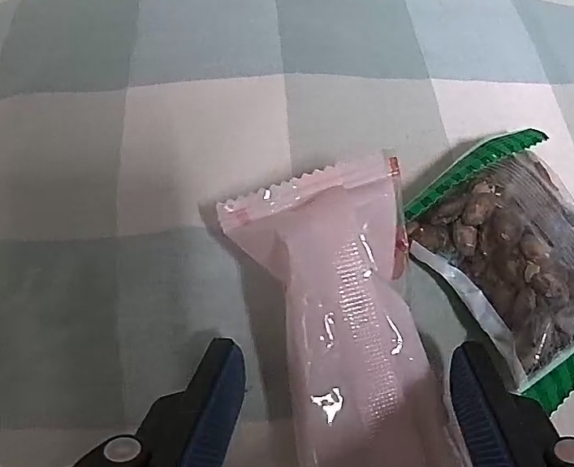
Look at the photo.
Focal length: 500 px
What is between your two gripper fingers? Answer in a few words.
A pale pink packet
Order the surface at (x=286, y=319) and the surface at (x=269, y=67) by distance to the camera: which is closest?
The surface at (x=286, y=319) is closer to the camera.
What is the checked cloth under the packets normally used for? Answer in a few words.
Covering a table
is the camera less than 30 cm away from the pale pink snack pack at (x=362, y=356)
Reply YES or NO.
YES
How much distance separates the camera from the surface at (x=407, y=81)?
16.9 cm from the camera.
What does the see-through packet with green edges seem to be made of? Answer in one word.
Plastic
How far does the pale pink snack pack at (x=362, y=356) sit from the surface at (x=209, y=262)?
roughly 5.0 cm
